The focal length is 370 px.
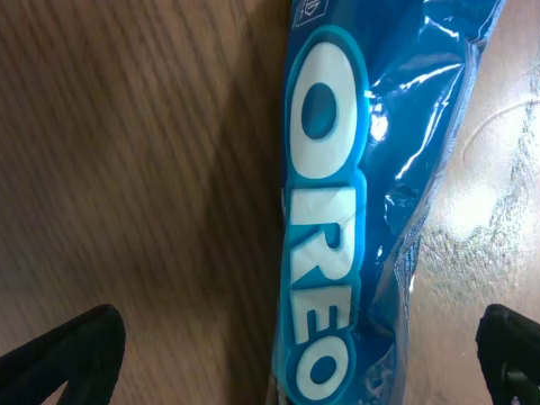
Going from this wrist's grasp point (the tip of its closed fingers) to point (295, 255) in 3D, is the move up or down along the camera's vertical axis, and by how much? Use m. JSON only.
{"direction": "up", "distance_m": 0.022}

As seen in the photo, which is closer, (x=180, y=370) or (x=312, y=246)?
(x=312, y=246)

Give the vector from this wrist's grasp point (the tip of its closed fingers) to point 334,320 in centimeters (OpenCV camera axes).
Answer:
(0.8, -0.6, -0.7)

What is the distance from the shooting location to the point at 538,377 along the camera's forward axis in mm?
70

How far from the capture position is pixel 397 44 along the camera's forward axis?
0.226 ft

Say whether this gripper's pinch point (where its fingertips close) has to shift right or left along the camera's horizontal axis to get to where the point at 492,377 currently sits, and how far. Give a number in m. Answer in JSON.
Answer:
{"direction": "right", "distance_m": 0.047}

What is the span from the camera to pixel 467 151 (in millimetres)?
111

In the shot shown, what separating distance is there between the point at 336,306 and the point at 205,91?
0.248ft

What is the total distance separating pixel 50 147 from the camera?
0.126 m

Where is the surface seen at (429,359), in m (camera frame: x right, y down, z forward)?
(0.060, 0.059, 0.132)

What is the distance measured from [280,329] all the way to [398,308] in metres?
0.031

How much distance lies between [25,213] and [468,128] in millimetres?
152

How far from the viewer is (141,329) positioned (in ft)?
0.464

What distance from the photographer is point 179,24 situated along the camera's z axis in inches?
4.39

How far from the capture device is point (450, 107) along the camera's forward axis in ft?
0.247

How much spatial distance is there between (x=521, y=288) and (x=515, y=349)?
2.24 inches

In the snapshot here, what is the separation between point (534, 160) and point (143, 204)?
0.130 meters

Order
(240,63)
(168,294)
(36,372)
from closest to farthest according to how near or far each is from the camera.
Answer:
(36,372)
(240,63)
(168,294)

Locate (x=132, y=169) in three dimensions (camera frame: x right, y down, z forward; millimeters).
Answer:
(-45, -11, 125)

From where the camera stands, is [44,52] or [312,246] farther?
[44,52]

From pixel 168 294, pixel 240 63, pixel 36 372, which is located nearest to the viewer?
pixel 36 372

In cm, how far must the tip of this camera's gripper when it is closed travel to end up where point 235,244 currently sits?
4.4

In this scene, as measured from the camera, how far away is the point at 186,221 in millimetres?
128

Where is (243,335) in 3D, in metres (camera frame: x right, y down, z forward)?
(-0.010, 0.050, 0.138)

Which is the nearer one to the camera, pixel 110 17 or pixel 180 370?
pixel 110 17

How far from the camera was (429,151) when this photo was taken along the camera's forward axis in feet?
0.253
